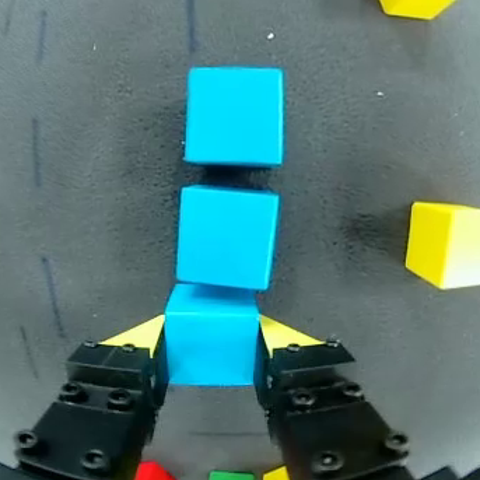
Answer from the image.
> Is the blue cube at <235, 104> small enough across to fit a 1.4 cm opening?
No.
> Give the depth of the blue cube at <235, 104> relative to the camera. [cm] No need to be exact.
Approximately 8 cm.
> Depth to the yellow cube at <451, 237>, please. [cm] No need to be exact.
Approximately 8 cm.
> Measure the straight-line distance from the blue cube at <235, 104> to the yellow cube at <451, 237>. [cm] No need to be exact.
Approximately 9 cm.
